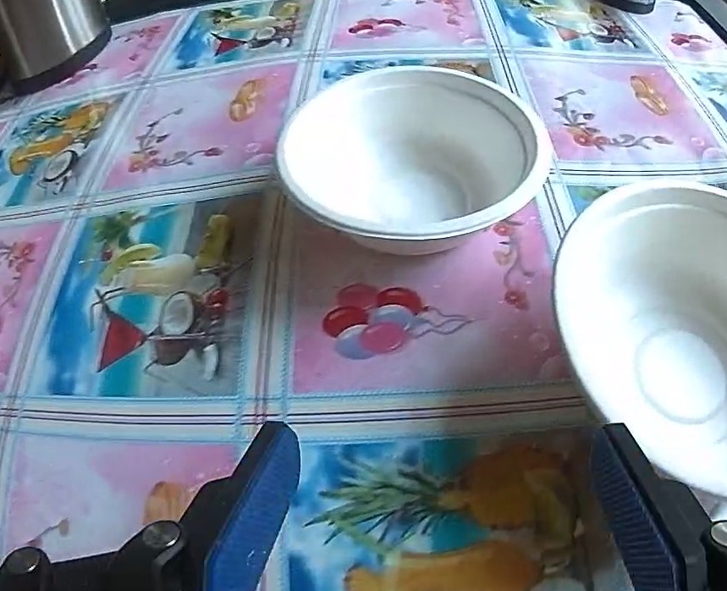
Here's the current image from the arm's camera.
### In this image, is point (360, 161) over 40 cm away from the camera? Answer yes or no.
No

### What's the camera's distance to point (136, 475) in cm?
20.3

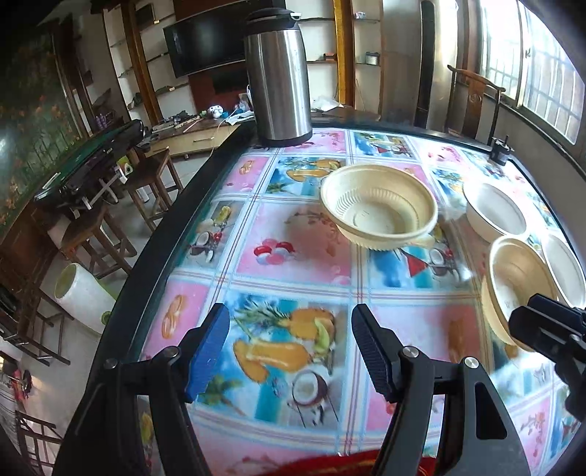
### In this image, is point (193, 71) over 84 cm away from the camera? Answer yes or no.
Yes

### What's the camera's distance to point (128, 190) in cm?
107.5

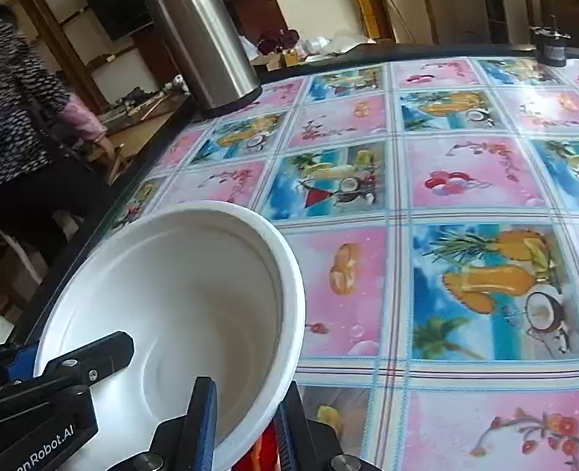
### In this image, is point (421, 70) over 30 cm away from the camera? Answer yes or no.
Yes

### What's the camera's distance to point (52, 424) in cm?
8.8

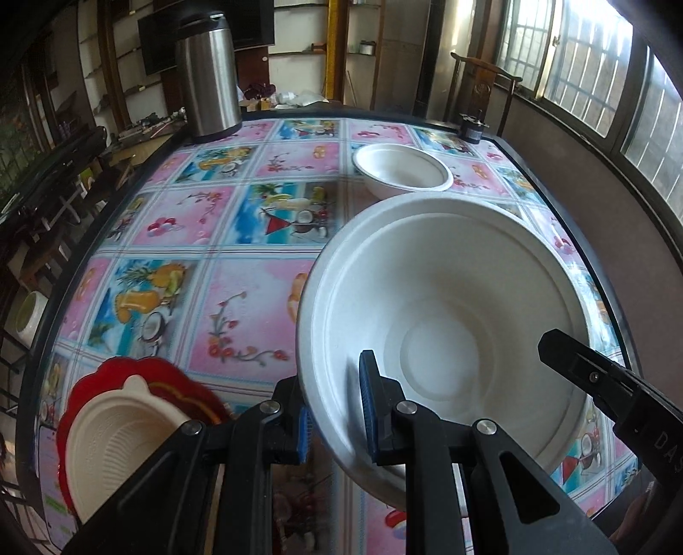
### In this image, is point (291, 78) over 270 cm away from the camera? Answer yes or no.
No

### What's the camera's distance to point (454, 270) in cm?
14.3

